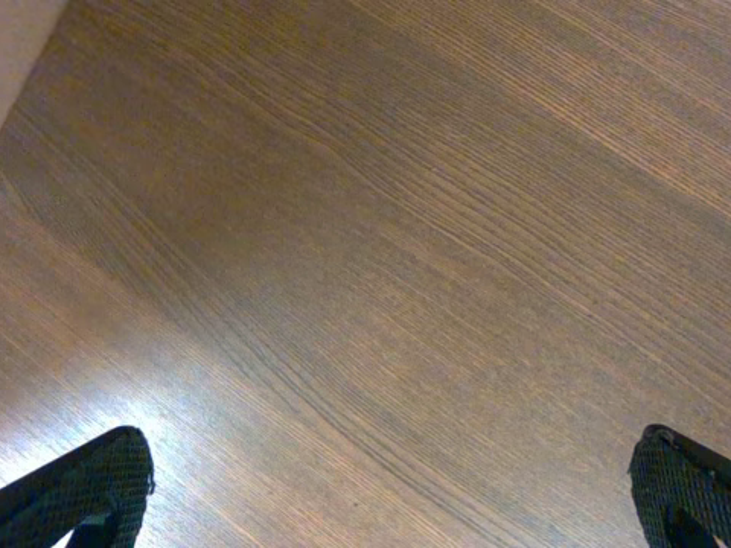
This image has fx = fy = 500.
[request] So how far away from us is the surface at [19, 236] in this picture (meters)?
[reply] The camera is 0.439 m from the surface at [19, 236].
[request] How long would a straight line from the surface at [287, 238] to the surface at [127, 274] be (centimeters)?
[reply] That's roughly 14.0 cm.
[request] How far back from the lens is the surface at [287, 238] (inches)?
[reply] It's about 14.8 in away.
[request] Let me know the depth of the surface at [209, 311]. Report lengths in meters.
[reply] Somewhere near 0.392 m.
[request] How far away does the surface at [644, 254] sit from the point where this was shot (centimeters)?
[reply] Estimated at 31.2 cm.
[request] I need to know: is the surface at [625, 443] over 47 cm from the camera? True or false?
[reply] false
